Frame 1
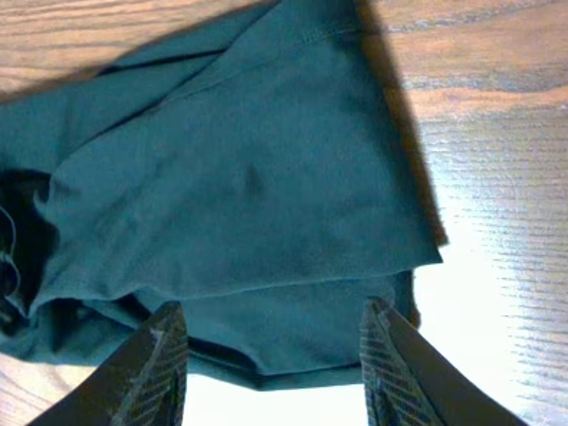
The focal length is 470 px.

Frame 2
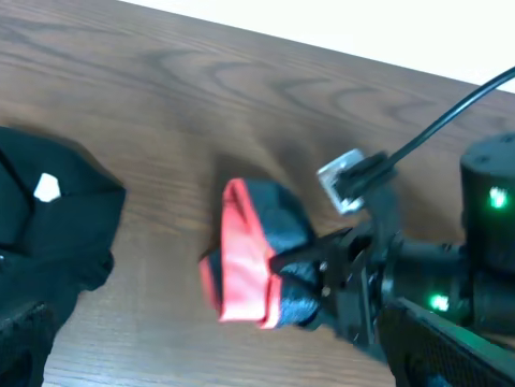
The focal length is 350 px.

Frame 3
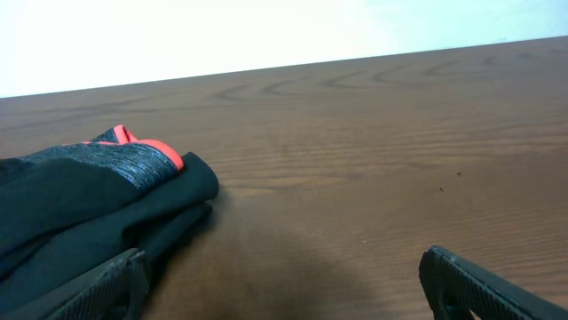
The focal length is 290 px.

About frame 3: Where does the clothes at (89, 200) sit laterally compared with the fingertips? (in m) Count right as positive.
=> -0.133
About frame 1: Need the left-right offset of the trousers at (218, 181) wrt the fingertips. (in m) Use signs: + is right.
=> -0.033
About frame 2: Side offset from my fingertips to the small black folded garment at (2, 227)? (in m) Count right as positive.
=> -0.216
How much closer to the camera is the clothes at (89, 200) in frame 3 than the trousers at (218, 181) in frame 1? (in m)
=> 0.091
